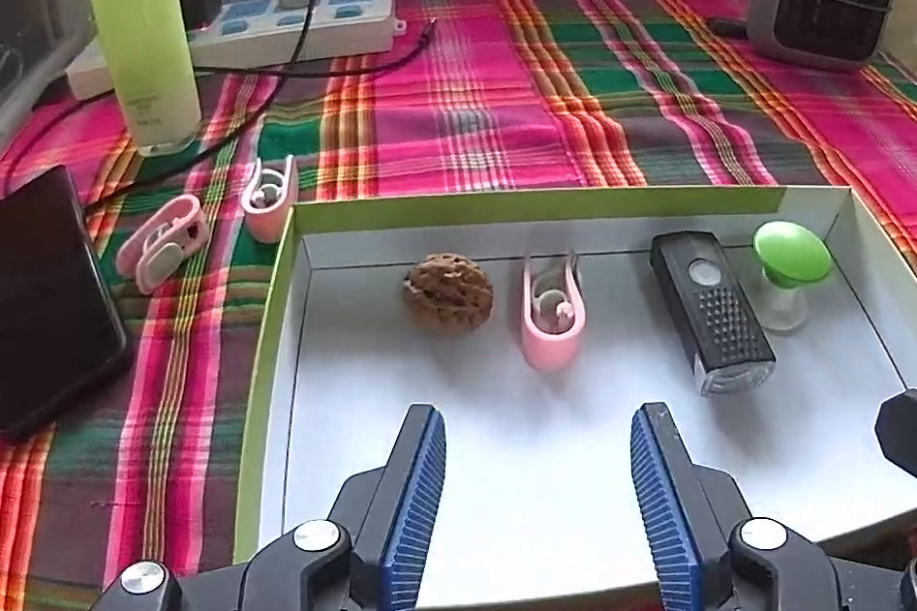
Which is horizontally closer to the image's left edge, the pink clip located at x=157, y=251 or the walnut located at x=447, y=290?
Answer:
the pink clip
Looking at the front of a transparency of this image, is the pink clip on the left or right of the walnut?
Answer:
left
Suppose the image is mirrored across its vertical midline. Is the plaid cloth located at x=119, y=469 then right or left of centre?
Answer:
right
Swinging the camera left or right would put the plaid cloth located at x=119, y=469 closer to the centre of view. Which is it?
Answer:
left
